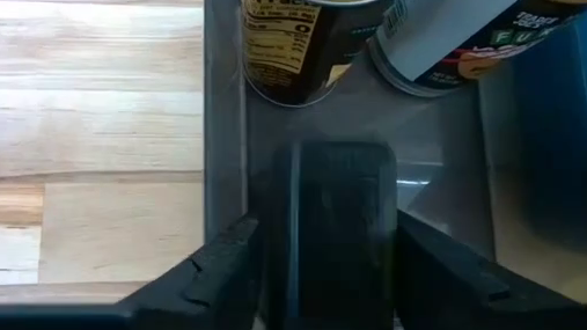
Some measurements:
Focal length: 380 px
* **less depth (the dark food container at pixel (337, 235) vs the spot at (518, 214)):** dark food container at pixel (337, 235)
